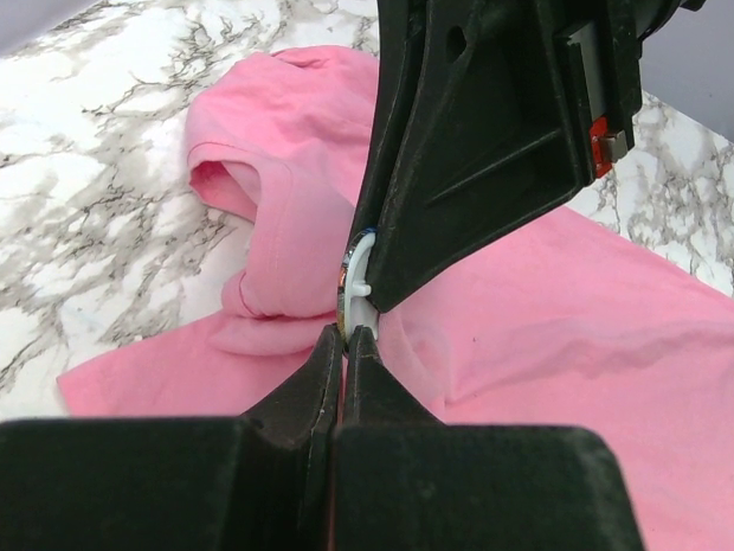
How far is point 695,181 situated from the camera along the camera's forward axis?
0.529 metres

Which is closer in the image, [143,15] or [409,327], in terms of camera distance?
[409,327]

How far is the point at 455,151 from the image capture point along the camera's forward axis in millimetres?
143

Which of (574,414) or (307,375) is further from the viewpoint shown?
(574,414)

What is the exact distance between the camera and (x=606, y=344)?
375 millimetres

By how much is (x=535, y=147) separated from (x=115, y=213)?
0.948 ft

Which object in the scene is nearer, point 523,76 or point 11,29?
point 523,76

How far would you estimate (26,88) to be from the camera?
0.352 meters

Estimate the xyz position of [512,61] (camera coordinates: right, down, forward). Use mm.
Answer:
(44, -64, 139)

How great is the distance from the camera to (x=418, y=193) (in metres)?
0.143

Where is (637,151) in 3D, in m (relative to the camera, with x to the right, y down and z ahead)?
(0.310, -0.143, 0.525)

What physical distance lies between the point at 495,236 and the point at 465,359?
0.651 feet

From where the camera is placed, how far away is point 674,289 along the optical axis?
0.431 m

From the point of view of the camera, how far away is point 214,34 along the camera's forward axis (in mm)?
432

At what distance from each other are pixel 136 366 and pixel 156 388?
0.018 meters

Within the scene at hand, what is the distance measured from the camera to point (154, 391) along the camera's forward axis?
27.4cm

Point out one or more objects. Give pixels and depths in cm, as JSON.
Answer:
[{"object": "brooch", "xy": [347, 287], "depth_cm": 14.5}, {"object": "collar", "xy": [232, 185], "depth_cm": 35.1}]

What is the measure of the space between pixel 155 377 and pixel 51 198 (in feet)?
0.489
